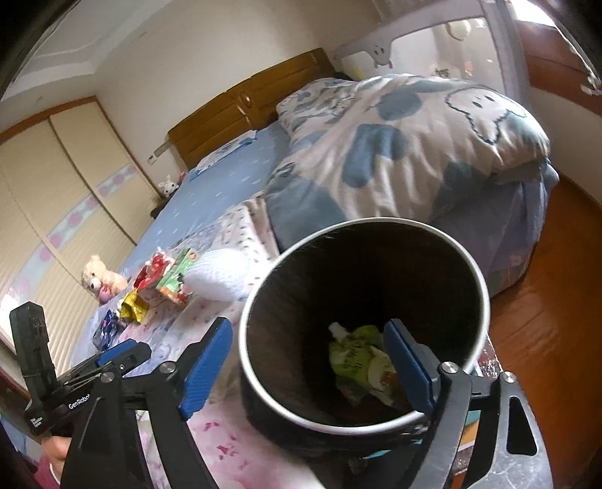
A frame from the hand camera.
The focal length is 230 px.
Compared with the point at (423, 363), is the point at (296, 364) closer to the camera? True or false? False
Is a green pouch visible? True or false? True
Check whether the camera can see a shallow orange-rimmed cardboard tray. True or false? False
